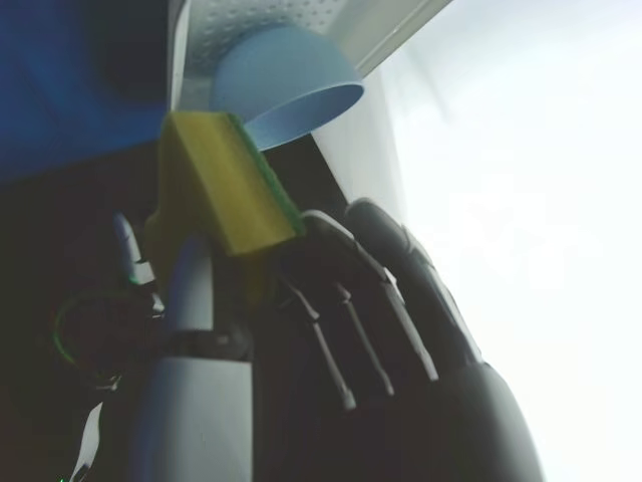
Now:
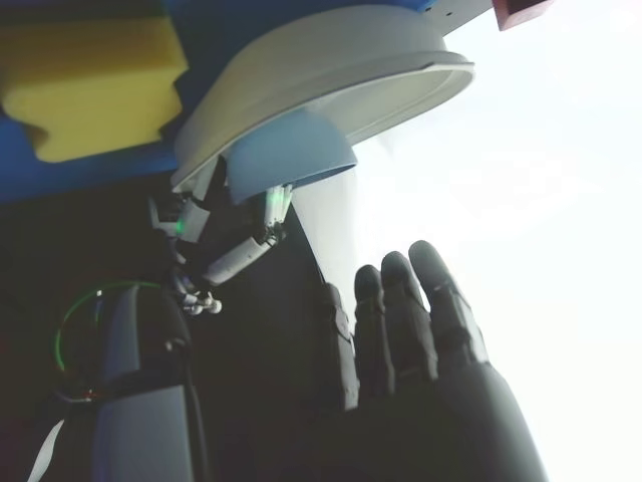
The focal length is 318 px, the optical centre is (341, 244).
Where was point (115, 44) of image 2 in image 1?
out of view
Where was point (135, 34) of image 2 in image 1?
out of view
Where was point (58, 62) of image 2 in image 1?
out of view
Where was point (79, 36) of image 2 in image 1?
out of view
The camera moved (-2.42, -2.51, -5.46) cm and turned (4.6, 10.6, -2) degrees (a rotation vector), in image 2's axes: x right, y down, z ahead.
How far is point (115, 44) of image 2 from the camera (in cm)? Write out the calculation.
Same point in image 1: out of view, so can't triangulate
Depth by eye ≈ 10.7 cm
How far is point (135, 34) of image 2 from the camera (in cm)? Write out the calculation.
Same point in image 1: out of view, so can't triangulate
Depth by eye ≈ 11.0 cm
